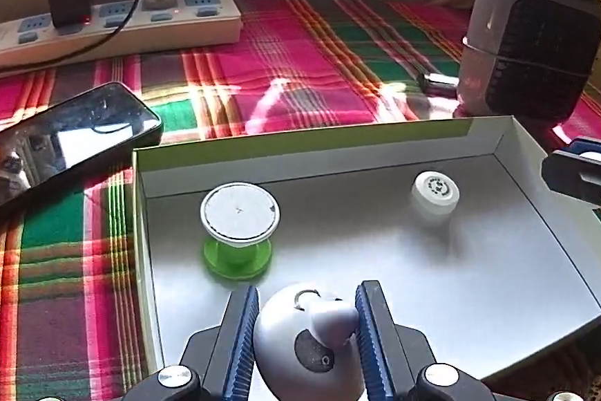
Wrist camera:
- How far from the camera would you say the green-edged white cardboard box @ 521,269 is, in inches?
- I'd estimate 8.6 in.
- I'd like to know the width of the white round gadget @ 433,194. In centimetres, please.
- Roughly 2.6 cm.
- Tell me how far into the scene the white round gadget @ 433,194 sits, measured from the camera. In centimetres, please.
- Somewhere near 22.3 cm.
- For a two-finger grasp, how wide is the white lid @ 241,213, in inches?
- I'd estimate 1.3 in.
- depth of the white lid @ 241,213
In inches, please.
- Its depth is about 7.1 in.
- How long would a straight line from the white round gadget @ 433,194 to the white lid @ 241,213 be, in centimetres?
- Roughly 10.5 cm.
